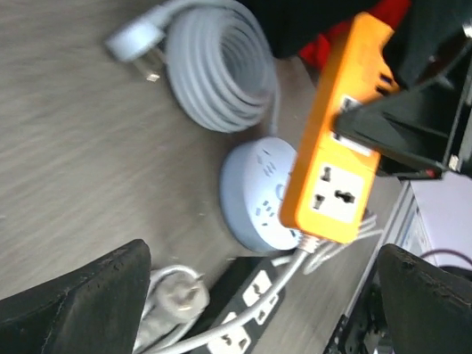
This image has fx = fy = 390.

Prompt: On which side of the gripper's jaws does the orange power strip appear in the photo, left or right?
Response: Right

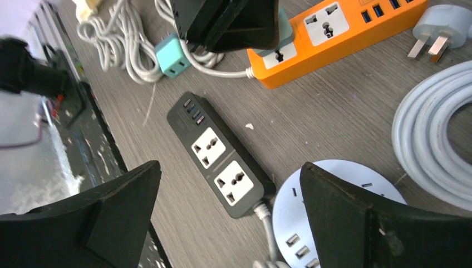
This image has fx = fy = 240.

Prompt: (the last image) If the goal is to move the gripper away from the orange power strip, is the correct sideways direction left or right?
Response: Left

